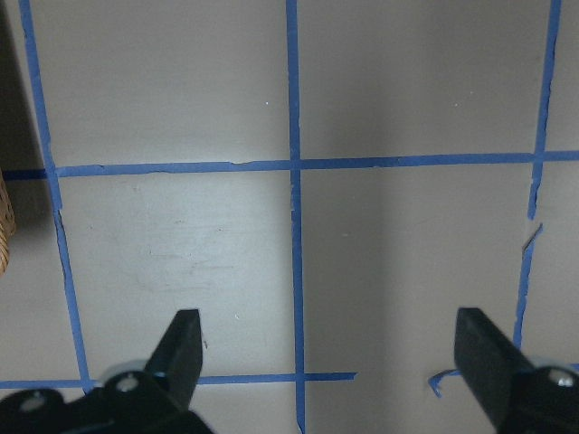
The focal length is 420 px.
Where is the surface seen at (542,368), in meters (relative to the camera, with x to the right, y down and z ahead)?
(0.063, 0.039, 0.108)

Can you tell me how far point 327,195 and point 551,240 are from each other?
0.783ft

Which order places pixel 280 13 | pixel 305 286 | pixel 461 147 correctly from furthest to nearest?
pixel 305 286 > pixel 461 147 > pixel 280 13

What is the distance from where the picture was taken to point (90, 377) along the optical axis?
47.4 centimetres

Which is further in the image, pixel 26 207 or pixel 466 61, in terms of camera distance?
pixel 26 207

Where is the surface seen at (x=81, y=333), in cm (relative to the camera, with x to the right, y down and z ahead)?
(-23.5, 12.9, 46.1)

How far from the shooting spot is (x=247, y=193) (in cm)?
42.6

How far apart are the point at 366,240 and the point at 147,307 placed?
24.4 cm

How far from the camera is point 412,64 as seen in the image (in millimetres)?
397

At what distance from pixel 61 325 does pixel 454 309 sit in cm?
42.8

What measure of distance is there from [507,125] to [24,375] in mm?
580

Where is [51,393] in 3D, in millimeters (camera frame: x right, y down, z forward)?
(-56, 41, 97)

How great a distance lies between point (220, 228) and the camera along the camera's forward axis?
434 millimetres

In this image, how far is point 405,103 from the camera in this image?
1.332 ft

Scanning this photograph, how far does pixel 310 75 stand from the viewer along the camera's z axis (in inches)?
15.71

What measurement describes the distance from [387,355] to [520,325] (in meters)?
0.149

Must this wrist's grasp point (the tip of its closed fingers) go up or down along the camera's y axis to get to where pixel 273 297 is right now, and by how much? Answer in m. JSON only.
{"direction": "down", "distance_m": 0.049}

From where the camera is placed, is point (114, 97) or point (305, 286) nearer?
point (114, 97)

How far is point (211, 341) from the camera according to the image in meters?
0.465

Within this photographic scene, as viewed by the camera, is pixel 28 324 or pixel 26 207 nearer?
pixel 26 207

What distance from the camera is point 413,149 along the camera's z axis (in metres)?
0.417

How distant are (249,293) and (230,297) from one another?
0.021 meters

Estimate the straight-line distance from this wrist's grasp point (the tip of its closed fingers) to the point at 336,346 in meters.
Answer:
0.328

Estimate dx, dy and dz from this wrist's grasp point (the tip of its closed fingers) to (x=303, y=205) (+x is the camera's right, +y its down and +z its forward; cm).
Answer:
(-0.5, -4.9, 27.0)

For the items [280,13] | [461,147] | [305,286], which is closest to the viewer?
[280,13]

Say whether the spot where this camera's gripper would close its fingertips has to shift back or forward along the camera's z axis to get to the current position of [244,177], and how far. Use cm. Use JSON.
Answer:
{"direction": "forward", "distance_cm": 26.3}

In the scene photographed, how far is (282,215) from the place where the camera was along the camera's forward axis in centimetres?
43.2
